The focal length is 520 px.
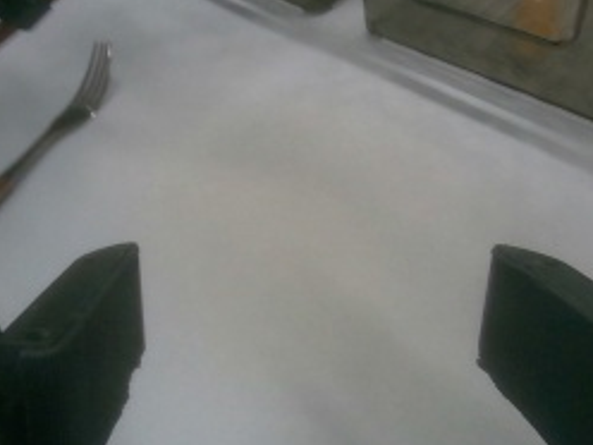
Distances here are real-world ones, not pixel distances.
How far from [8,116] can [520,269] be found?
329 millimetres

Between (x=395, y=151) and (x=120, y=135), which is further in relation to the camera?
(x=120, y=135)

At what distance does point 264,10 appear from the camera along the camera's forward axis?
339 mm

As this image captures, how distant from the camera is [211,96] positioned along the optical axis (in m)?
0.295

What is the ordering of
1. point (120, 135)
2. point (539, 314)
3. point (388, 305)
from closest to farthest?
point (539, 314) < point (388, 305) < point (120, 135)

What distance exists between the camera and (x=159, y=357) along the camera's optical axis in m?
0.201

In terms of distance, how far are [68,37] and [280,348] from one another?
29.4 centimetres

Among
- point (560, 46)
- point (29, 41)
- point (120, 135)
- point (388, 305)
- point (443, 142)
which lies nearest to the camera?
point (388, 305)

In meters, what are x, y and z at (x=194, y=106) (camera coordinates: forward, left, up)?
(0.293, 0.058, 0.065)

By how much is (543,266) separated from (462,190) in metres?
0.138

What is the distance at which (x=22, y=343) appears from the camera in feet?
0.208

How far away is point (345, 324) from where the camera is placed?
196mm

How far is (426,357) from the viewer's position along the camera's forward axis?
0.183 meters

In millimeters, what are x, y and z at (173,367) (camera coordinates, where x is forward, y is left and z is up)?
(197, 48, -56)

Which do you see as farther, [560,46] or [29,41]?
[29,41]

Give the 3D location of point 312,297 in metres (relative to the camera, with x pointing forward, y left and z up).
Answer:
(0.205, -0.006, -0.030)

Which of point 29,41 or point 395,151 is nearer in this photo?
point 395,151

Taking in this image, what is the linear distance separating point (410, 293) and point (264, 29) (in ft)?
0.666

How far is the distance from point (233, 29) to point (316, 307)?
208mm

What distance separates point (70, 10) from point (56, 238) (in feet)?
0.740

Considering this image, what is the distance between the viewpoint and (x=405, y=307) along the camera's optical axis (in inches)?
7.73

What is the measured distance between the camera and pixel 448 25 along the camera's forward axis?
254 millimetres

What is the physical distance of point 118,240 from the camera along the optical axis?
0.793ft
